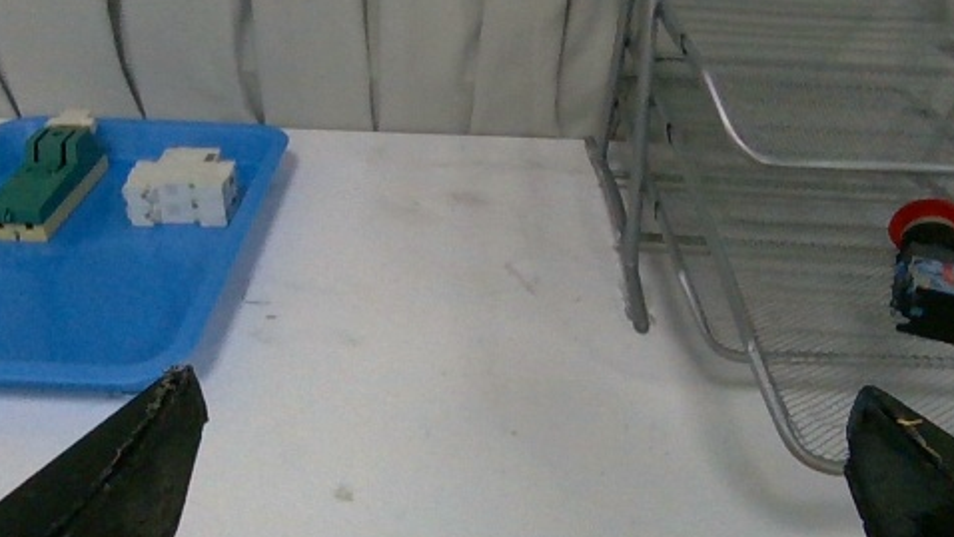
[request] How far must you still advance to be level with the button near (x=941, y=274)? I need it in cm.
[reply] Looks like 23.1 cm.
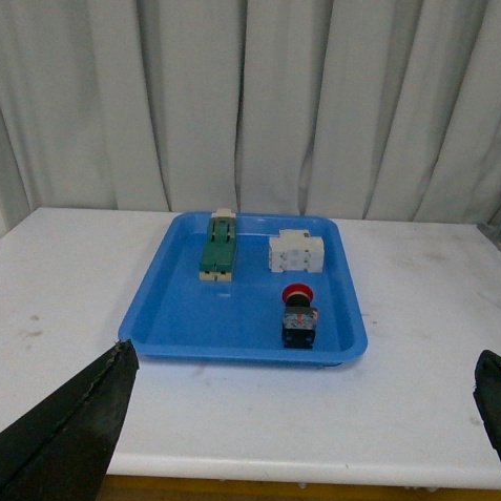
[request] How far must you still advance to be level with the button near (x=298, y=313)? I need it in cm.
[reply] Looks like 30.3 cm.
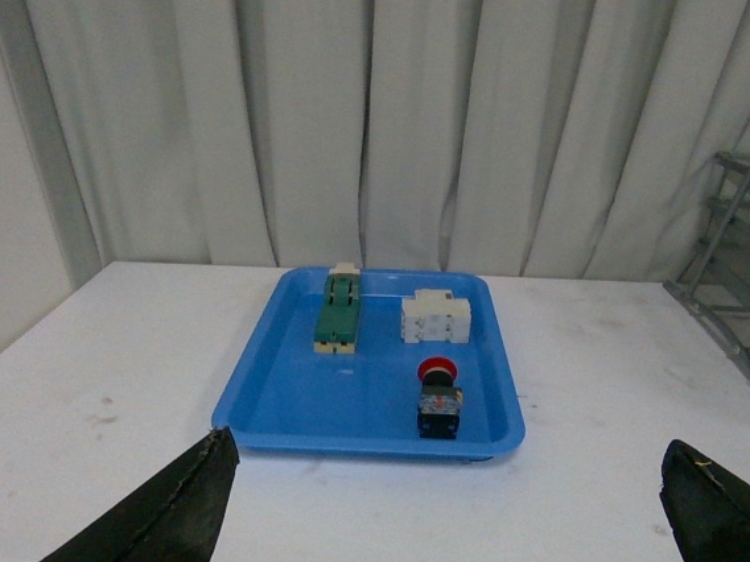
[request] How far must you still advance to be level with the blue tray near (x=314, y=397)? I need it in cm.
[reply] Looks like 33.4 cm.
